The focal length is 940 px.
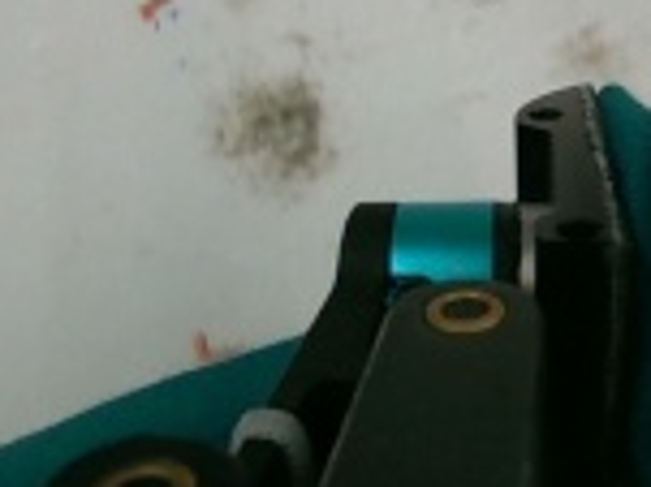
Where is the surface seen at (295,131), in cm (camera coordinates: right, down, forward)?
(-0.6, -2.6, 22.1)

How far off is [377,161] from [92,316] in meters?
0.07

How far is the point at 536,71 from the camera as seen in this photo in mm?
214

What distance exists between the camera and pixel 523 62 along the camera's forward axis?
0.709 ft

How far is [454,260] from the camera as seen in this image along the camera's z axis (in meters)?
0.10

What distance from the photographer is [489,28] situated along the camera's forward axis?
22.3 centimetres

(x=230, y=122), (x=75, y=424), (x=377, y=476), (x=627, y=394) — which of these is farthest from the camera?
(x=230, y=122)

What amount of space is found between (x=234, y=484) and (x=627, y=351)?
0.04 meters

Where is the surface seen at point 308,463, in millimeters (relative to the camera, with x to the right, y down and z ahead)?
(-1, 17, 76)

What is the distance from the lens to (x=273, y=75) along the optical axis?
23.0cm

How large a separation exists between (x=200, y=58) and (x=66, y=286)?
0.206 feet

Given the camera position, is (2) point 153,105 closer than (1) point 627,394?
No

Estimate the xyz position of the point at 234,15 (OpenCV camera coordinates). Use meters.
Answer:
(-0.021, -0.057, 0.242)

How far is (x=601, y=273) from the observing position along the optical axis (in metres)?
0.09

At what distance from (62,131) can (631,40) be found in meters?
0.13

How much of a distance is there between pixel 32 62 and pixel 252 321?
0.310 feet

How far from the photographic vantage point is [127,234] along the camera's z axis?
0.22m

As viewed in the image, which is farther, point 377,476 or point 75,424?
point 75,424

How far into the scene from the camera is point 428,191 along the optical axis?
206 millimetres

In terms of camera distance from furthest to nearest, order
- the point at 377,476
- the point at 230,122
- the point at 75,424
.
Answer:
the point at 230,122
the point at 75,424
the point at 377,476

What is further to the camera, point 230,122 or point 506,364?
point 230,122

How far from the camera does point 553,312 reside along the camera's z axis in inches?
3.39
